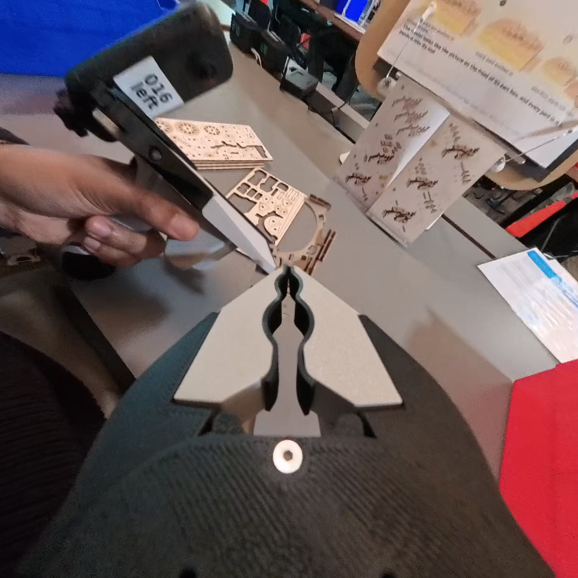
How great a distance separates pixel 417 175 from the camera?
0.36 metres

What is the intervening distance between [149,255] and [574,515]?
364mm

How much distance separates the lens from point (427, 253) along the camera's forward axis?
1.362 ft

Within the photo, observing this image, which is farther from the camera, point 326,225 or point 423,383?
point 326,225

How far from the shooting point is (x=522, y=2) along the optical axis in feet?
0.95

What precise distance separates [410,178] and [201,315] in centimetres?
35.7

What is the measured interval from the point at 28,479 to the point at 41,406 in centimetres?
4.1

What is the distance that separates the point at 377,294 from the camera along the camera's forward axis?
320mm

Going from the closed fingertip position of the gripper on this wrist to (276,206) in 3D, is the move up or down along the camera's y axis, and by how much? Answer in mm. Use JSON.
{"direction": "up", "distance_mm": 101}

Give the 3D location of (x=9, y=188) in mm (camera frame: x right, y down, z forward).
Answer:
(-168, -61, 145)

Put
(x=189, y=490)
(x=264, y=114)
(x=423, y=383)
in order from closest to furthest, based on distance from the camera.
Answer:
(x=189, y=490) < (x=423, y=383) < (x=264, y=114)

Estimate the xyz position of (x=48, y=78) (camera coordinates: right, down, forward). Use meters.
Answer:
(-0.320, -0.280, 0.323)

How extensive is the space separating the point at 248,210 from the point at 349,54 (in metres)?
2.13

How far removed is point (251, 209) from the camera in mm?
324

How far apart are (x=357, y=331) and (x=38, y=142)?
38.9 centimetres

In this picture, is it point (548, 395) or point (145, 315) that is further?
point (548, 395)

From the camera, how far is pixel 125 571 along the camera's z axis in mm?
37

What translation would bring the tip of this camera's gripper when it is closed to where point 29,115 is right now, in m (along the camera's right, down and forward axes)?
(-0.299, -0.186, 0.127)

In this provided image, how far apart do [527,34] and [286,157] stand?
330 mm

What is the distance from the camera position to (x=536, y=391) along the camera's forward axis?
27.5 cm

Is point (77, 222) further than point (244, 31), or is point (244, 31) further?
point (244, 31)

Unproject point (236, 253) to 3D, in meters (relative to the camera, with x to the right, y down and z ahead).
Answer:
(-0.060, -0.040, 0.276)

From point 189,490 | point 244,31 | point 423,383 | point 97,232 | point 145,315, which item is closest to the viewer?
point 189,490

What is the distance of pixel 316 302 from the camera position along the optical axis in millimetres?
101

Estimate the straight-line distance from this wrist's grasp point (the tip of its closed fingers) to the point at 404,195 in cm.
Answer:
31.4

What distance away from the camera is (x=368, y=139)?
382mm

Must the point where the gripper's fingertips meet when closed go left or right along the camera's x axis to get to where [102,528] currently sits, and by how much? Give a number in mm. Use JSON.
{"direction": "left", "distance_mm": 31}
